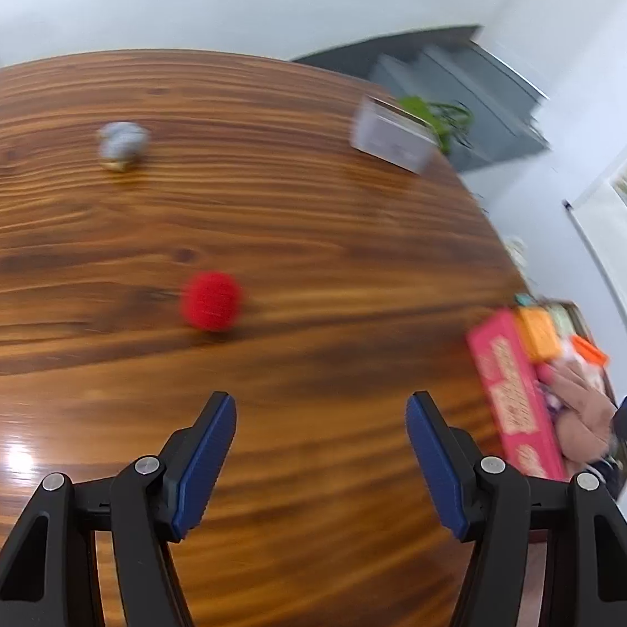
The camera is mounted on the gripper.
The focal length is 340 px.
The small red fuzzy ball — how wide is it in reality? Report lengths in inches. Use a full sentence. A gripper closing on the small red fuzzy ball needs an opening of about 1.7 inches.
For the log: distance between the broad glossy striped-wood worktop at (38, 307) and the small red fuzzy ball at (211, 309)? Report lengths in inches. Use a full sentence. The broad glossy striped-wood worktop and the small red fuzzy ball are 5.6 inches apart.
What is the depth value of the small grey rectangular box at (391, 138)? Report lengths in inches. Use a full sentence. The small grey rectangular box at (391, 138) appears at a camera distance of 16.6 inches.
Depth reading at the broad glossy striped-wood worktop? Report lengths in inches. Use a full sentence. The estimated depth of the broad glossy striped-wood worktop from the camera is 7.5 inches.
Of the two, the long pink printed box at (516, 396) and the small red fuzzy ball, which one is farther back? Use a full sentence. Between the long pink printed box at (516, 396) and the small red fuzzy ball, the one lying at greater depth is the long pink printed box.
